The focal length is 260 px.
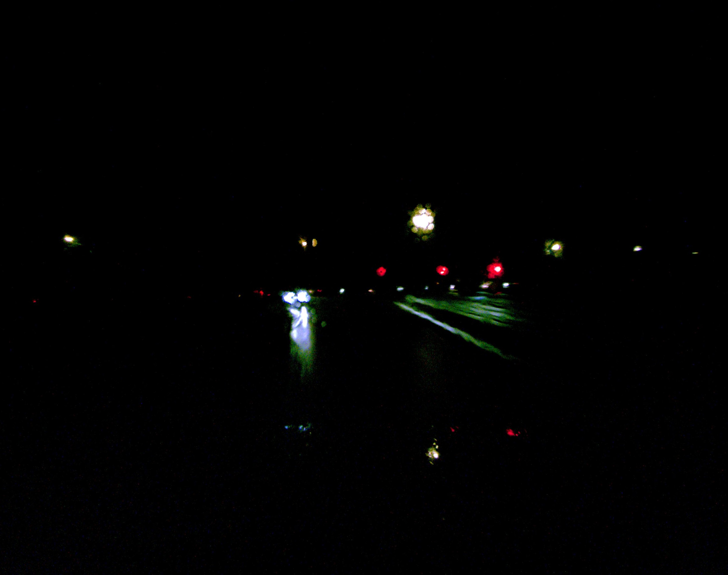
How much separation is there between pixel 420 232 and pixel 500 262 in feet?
62.5

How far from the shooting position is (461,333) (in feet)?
24.2

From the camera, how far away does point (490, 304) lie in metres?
5.96

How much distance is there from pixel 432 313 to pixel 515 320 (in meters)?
6.84

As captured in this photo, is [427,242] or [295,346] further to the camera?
[427,242]

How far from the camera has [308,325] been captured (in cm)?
1155

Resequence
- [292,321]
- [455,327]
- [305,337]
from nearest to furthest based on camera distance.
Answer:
[455,327], [305,337], [292,321]

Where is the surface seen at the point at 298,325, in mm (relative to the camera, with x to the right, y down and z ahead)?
(-3047, 1616, 11698)

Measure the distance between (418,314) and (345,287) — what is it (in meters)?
60.3

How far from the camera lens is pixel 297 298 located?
2459 cm

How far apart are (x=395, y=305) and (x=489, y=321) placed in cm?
1263

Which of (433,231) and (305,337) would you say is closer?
(305,337)

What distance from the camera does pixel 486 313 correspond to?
6224mm

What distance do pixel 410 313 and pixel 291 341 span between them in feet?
23.3

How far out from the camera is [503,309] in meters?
5.45

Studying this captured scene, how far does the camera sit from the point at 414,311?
13642 mm

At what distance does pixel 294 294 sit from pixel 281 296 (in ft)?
4.57

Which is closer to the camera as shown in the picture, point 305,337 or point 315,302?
point 305,337

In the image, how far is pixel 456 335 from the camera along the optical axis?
749 cm

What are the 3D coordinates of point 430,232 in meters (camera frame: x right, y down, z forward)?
(4.23, -3.79, 16.66)

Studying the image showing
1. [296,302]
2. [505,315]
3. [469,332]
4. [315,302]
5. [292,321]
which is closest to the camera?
[505,315]

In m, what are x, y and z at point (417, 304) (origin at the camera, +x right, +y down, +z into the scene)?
(2.99, 0.80, 14.67)

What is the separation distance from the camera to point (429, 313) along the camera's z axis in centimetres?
1184
